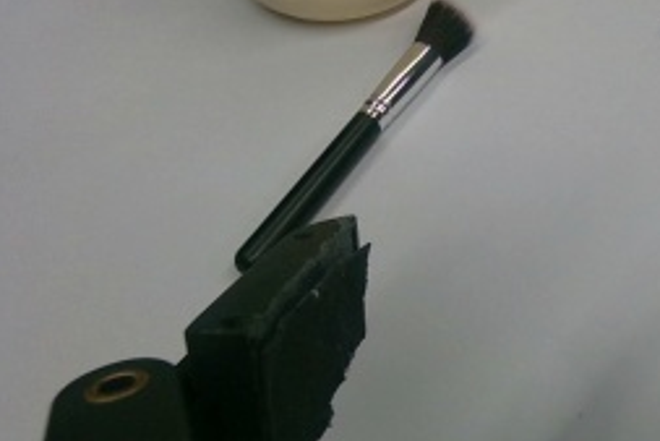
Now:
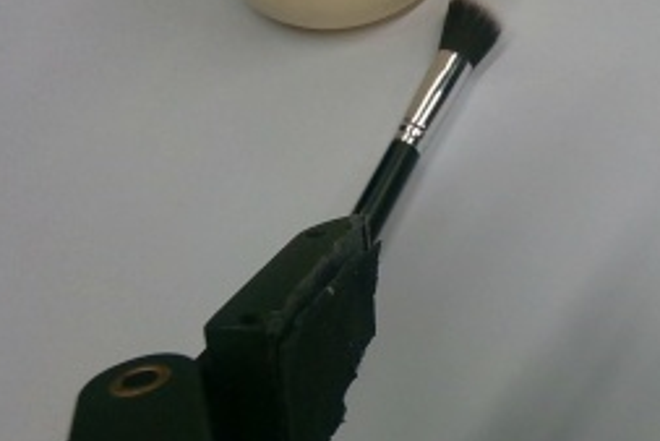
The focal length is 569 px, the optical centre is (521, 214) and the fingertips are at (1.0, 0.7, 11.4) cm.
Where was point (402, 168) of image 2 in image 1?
[361, 139]
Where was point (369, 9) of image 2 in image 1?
[356, 4]
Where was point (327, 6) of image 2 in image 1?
out of view
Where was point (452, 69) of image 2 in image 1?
[423, 60]
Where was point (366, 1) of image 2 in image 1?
out of view
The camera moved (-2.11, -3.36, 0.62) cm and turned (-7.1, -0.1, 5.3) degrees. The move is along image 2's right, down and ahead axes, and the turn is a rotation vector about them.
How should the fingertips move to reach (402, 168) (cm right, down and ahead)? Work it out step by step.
In image 1: (361, 139)
Lens distortion: small
With the camera's turn undone = (361, 139) rotated by (7.1, 0.1, -5.3) degrees = (349, 81)
Disparity in y = 81 - 168 = -87 px
Pixels from centre = 81 - 214 = -133 px
Depth = (focal length × move down - pixels from centre × move ahead) / disparity = (569 × (-3.36) - (-133) × 0.62) / (-87) = (-1911.84 - (-82.46)) / (-87) = -1829.38 / (-87) = 21.0 cm
Right of the camera = (x - centre x) × depth / focal length = (402 - 521) × 21.0 / 569 = -4.4 cm
Down from the camera = (y - centre y) × depth / focal length = (168 - 214) × 21.0 / 569 = -1.7 cm
From the fingertips = (right, down, depth) - fingertips = (-4.4, -1.7, 21.0) - (1.0, 0.7, 11.4) = (-5.4, -2.4, 9.6) cm
Would the fingertips close on that exact spot? no
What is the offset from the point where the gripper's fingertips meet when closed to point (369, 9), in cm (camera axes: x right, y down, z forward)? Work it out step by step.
In image 1: (356, 4)
Lens distortion: small
With the camera's turn undone = (356, 4) rotated by (7.1, 0.1, -5.3) degrees = (325, -63)
Disparity in y = -63 - 9 = -72 px
Pixels from centre = -63 - 214 = -277 px
Depth = (focal length × move down - pixels from centre × move ahead) / disparity = (569 × (-3.36) - (-277) × 0.62) / (-72) = (-1911.84 - (-171.74)) / (-72) = -1740.1 / (-72) = 24.2 cm
Right of the camera = (x - centre x) × depth / focal length = (369 - 521) × 24.2 / 569 = -6.5 cm
Down from the camera = (y - centre y) × depth / focal length = (9 - 214) × 24.2 / 569 = -8.7 cm
From the fingertips = (right, down, depth) - fingertips = (-6.5, -8.7, 24.2) - (1.0, 0.7, 11.4) = (-7.5, -9.4, 12.8) cm
Would the fingertips close on that exact spot? no
